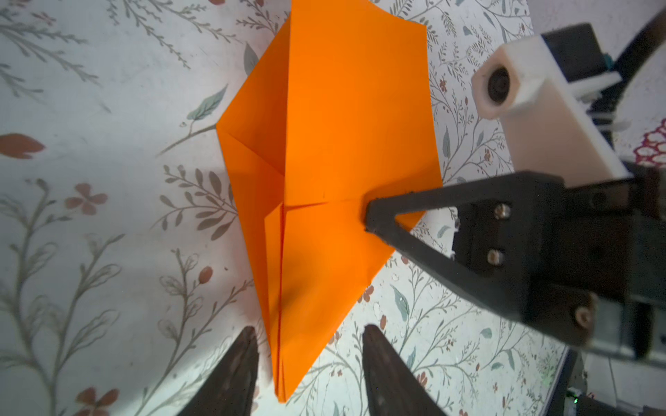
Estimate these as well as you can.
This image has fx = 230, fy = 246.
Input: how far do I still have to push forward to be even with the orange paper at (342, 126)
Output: Around 2.4 inches forward.
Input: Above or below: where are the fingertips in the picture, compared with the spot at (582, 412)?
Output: In the picture, the fingertips are above the spot at (582, 412).
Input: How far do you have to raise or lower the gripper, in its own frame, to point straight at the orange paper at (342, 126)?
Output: The gripper should go 2.7 inches up.
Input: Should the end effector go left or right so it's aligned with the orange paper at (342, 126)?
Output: That's right.
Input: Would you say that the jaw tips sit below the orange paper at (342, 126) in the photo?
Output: Yes.
